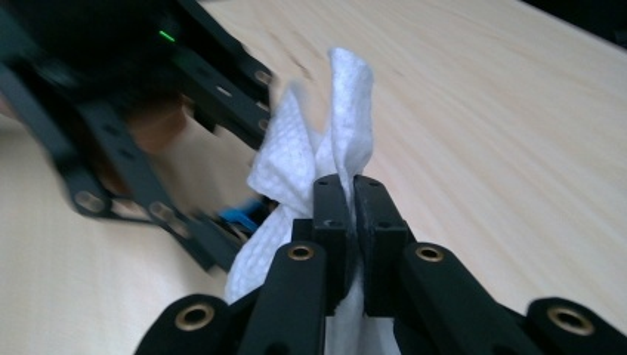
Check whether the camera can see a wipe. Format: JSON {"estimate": true}
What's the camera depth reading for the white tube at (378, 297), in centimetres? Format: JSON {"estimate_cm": null}
